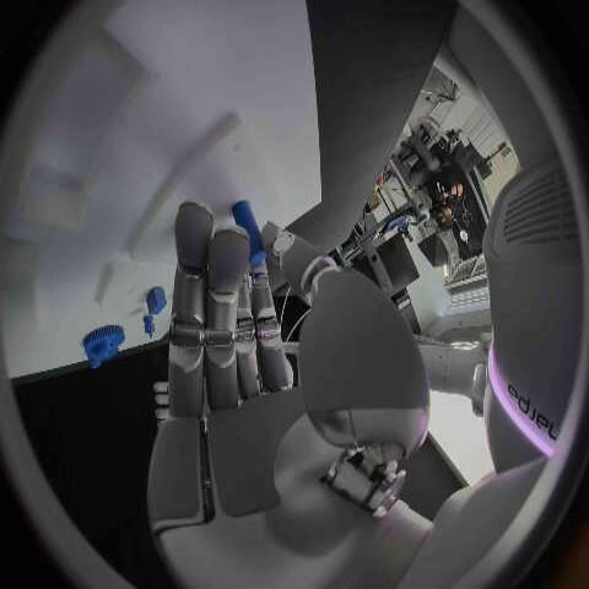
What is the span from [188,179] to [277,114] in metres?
0.06

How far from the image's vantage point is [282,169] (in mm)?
127

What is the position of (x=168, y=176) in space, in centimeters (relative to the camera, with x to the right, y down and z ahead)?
(-7.0, -5.4, 7.0)

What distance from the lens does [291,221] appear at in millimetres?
225

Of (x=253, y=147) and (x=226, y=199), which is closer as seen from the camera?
(x=253, y=147)

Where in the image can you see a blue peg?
[249, 231]

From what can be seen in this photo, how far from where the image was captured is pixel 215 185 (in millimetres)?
99

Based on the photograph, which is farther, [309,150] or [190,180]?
[309,150]

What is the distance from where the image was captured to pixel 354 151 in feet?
0.51

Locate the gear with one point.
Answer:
(103, 345)

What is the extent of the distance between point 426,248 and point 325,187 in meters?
3.10

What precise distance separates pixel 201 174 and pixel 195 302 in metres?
0.07

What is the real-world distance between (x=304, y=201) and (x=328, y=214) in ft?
0.34

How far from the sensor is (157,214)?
0.08 meters

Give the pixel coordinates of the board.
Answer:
(122, 185)

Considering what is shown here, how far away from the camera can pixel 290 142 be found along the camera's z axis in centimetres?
10.5

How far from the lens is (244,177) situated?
0.11 meters

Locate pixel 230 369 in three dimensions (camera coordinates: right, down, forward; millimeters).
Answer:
(-32, 33, 81)

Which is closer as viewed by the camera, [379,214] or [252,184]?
[252,184]

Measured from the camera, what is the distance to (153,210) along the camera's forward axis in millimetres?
80
